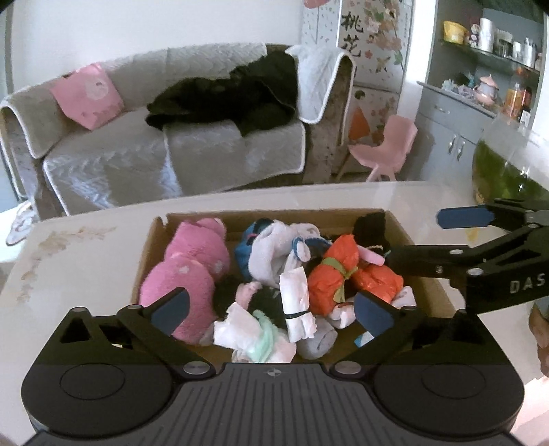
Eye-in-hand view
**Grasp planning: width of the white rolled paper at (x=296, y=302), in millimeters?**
Roughly 22mm.

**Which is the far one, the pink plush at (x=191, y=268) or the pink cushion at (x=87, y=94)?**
The pink cushion.

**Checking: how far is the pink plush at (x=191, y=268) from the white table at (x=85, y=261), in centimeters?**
Roughly 22.1cm.

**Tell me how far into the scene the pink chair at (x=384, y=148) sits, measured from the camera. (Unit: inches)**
Roughly 52.7in.

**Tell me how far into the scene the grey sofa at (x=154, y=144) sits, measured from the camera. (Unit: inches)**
Roughly 35.6in.

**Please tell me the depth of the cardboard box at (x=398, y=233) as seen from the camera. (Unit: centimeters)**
Roughly 32.5cm.

